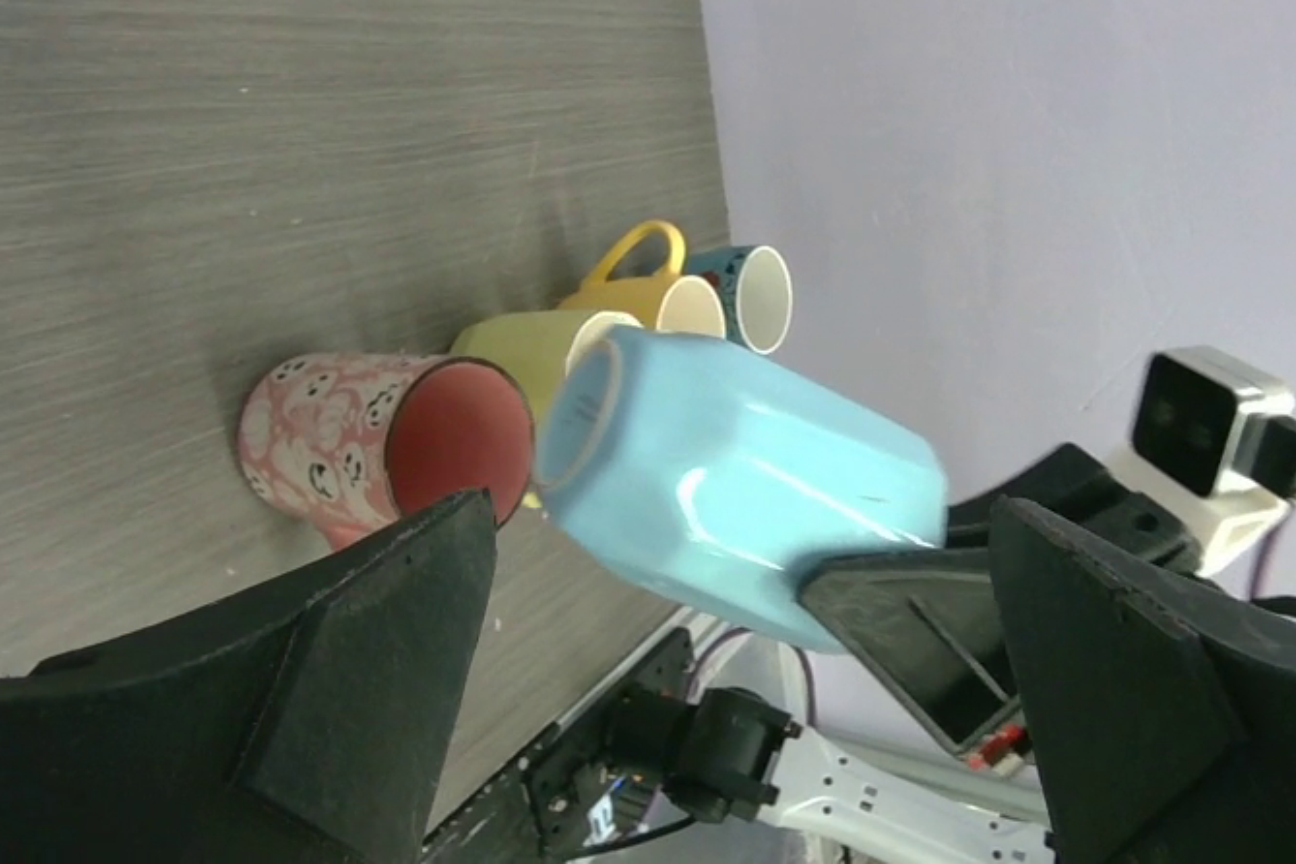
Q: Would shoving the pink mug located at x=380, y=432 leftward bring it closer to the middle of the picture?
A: No.
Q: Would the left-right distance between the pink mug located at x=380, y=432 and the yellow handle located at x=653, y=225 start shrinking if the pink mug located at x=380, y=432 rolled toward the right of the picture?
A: Yes.
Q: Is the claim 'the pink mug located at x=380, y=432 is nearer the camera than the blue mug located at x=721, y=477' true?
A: No.
